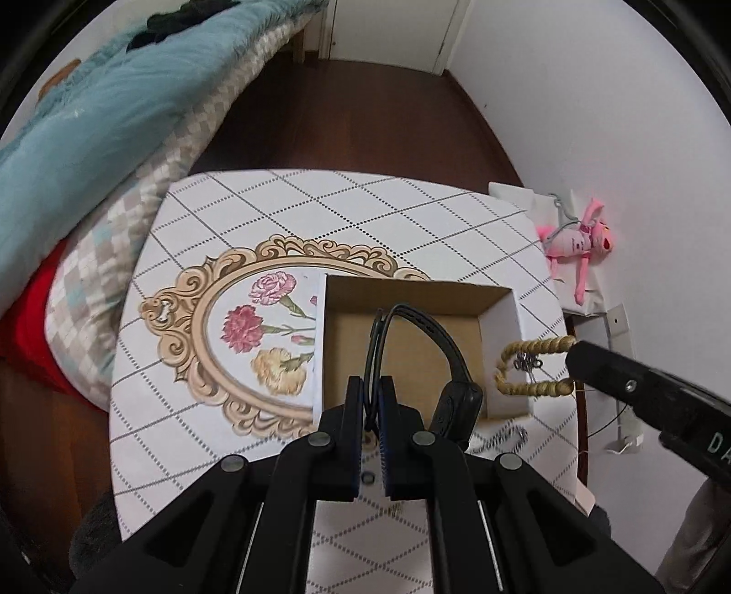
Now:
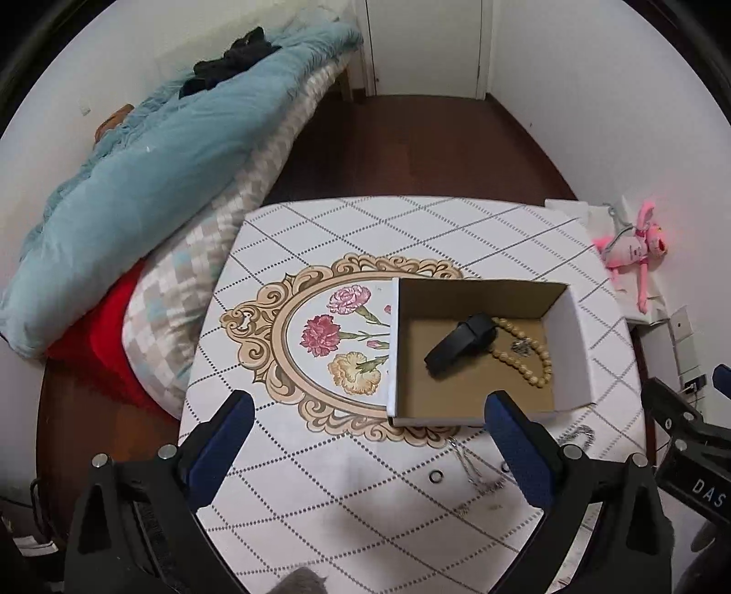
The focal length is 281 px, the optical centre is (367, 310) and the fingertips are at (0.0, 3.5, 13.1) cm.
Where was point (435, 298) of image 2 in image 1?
[366, 295]
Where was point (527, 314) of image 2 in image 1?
[463, 312]
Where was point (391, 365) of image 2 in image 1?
[316, 364]
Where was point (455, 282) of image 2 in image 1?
[388, 282]
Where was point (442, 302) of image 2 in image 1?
[373, 298]
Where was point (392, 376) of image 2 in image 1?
[317, 376]
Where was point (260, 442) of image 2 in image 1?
[188, 445]
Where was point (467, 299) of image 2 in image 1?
[401, 296]
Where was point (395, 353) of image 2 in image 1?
[321, 351]
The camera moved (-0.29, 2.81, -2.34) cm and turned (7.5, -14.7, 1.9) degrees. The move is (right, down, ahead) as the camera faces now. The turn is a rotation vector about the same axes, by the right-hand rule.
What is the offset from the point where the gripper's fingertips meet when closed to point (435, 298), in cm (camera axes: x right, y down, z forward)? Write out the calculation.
Same point in image 1: (366, 295)
Lens distortion: small
Without the rotation = (366, 295) rotated by (-7.5, 14.7, -1.9) degrees = (440, 331)
Disparity in y = 331 − 298 = 33 px
Pixels from centre = 331 − 310 = 21 px
Depth = (focal length × move down − pixels from centre × move ahead) ÷ disparity = (281 × 2.81 − 21 × (-2.34)) ÷ 33 = (789.61 − (-49.14)) ÷ 33 = 838.75 ÷ 33 = 25.4 cm
Right of the camera ≈ 6.3 cm
Down from the camera ≈ -1.1 cm
From the fingertips = (right, down, depth) − fingertips = (6.3, -1.1, 25.4) − (0.0, 3.5, 13.1) = (6.3, -4.6, 12.3) cm
Is that point where the fingertips would close? no
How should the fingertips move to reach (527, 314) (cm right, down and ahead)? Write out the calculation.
Same point in image 1: (463, 312)
Lens distortion: large, but it mostly cancels out here
Without the rotation = (463, 312) rotated by (-7.5, 14.7, -1.9) degrees = (556, 347)
Disparity in y = 347 − 314 = 33 px
Pixels from centre = 347 − 310 = 37 px
Depth = (focal length × move down − pixels from centre × move ahead) ÷ disparity = (281 × 2.81 − 37 × (-2.34)) ÷ 33 = (789.61 − (-86.58)) ÷ 33 = 876.19 ÷ 33 = 26.6 cm
Right of the camera ≈ 17.1 cm
Down from the camera ≈ 0.5 cm
From the fingertips = (right, down, depth) − fingertips = (17.1, 0.5, 26.6) − (0.0, 3.5, 13.1) = (17.1, -3.0, 13.5) cm
Is that point where the fingertips would close? no
